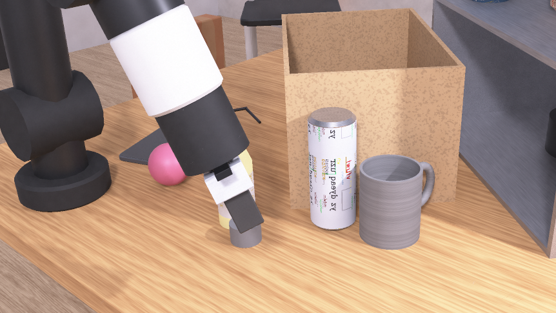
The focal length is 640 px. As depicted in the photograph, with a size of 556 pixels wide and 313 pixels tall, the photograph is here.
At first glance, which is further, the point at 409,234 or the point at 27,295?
the point at 27,295

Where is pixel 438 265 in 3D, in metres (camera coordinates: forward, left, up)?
(0.660, -0.166, -0.113)

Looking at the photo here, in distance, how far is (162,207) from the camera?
79.9 cm

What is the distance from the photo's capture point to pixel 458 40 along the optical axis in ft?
3.125

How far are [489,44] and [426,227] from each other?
37.2 centimetres

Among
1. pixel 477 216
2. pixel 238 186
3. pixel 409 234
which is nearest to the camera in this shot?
pixel 238 186

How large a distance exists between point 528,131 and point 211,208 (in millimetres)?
483

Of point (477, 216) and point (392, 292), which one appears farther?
point (477, 216)

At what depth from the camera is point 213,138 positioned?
51.9 cm

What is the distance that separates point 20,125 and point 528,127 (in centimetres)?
70.2

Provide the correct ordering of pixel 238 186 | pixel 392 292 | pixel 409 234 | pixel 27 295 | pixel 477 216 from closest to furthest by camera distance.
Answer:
pixel 238 186
pixel 392 292
pixel 409 234
pixel 477 216
pixel 27 295

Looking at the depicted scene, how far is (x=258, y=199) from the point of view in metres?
0.805

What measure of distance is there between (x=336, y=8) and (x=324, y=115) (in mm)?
2215

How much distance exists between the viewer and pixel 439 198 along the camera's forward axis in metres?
0.775

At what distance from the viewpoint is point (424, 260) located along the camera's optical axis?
2.197 ft

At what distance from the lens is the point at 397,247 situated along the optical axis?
68.9 centimetres

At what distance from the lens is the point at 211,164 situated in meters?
0.523

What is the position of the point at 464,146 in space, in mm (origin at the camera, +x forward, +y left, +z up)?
(901, -262, 15)

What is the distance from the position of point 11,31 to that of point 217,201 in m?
0.361

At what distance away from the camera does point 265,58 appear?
136.3 centimetres

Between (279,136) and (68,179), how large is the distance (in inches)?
12.84

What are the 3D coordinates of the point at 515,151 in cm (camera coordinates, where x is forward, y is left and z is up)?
(87.6, -32.5, 0.6)
